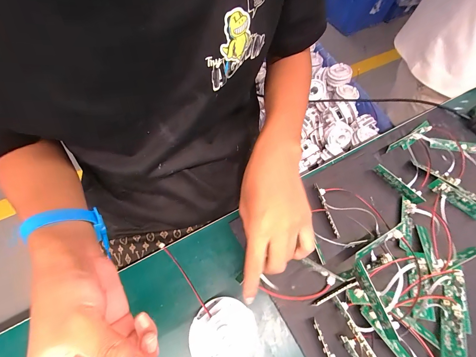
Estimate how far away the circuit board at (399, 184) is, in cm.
37.2
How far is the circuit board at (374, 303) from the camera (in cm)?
27.6
